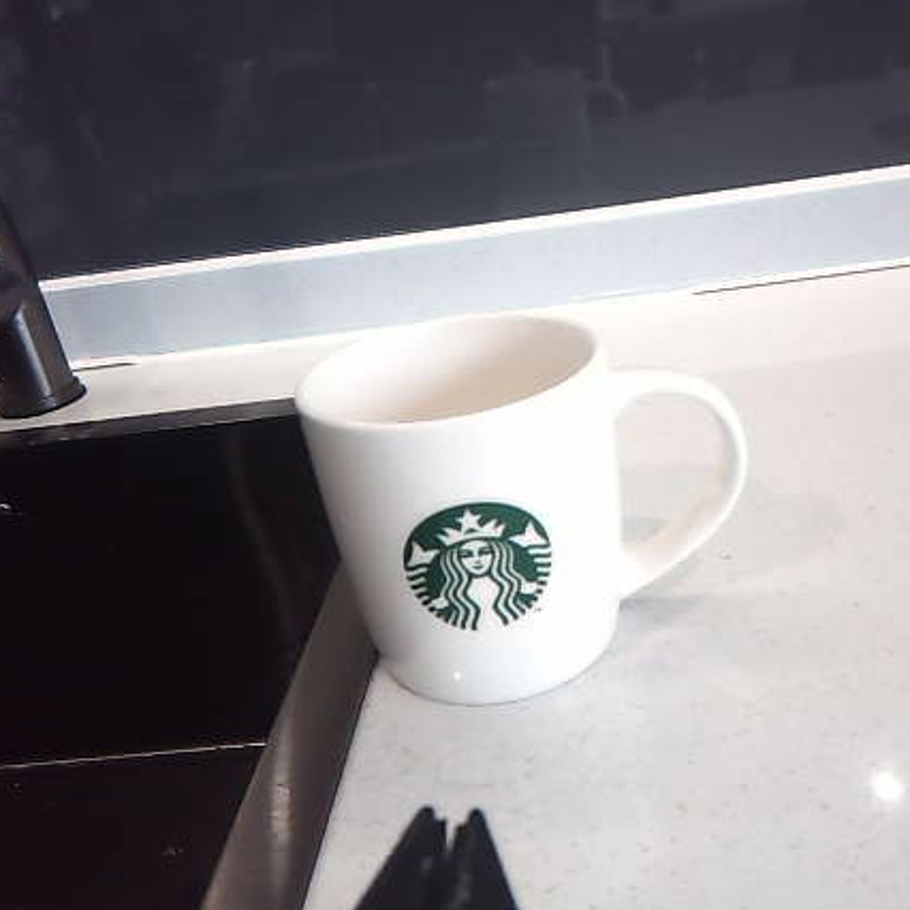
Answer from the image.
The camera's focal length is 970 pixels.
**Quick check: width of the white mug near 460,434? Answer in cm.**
11.8 cm

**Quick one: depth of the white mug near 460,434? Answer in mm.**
235 mm

